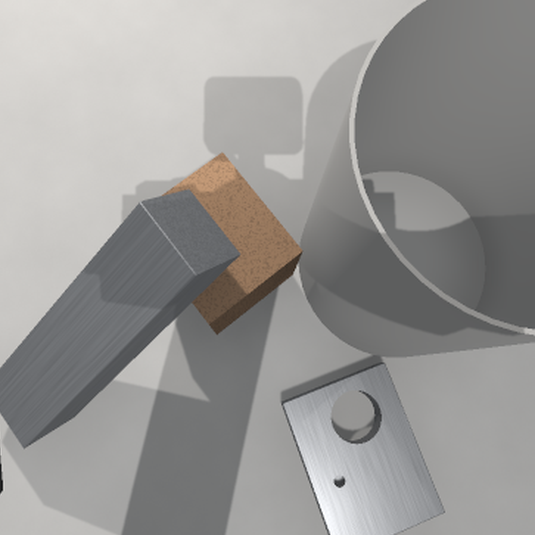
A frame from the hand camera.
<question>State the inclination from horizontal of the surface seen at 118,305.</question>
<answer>40 deg</answer>
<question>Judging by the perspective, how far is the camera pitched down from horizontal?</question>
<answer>80 deg</answer>
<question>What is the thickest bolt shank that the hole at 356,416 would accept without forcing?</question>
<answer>0.03 meters</answer>
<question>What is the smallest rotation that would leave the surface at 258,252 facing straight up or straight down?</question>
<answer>0 deg</answer>
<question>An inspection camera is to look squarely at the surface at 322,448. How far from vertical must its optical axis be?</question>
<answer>0 deg</answer>
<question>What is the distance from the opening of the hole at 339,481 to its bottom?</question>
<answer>0.01 meters</answer>
